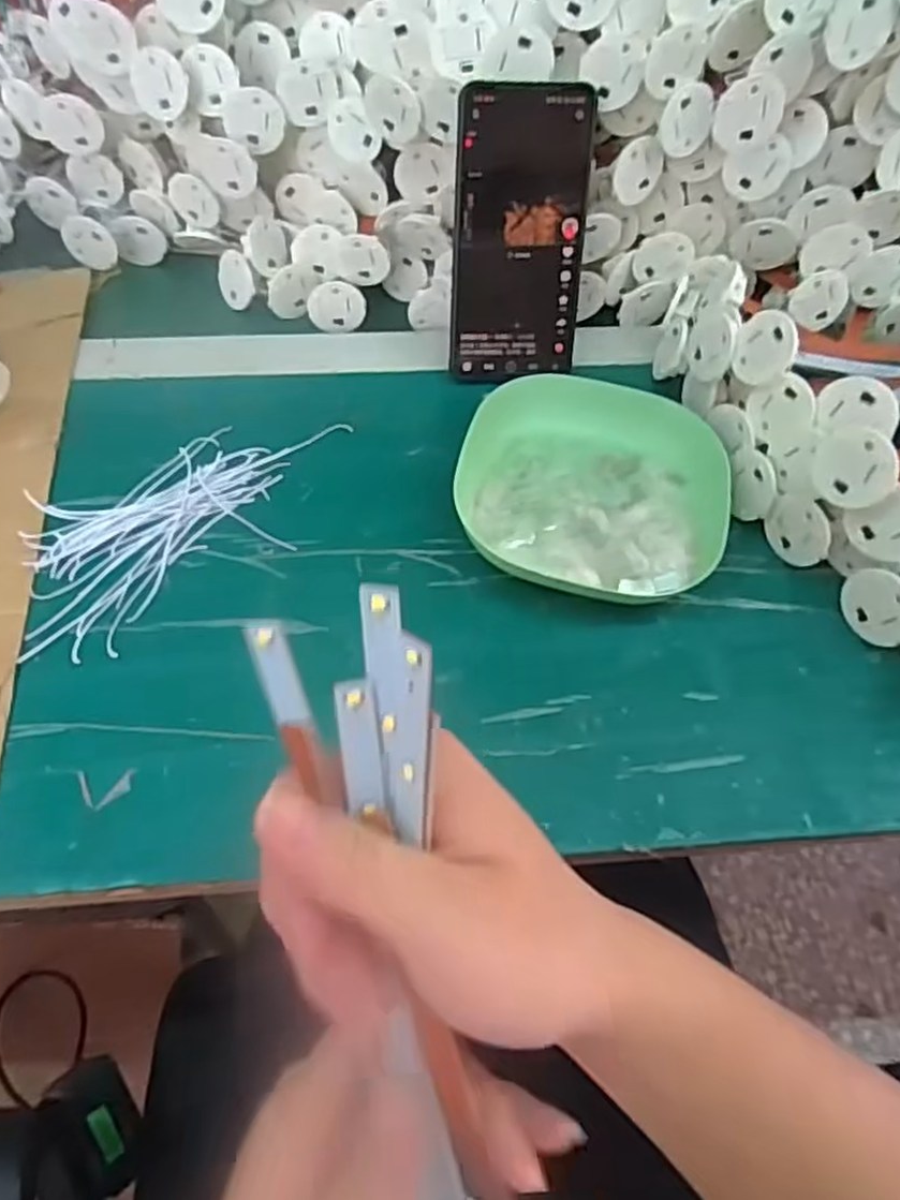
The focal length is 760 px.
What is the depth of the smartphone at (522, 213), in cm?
45.8
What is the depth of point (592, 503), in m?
0.413
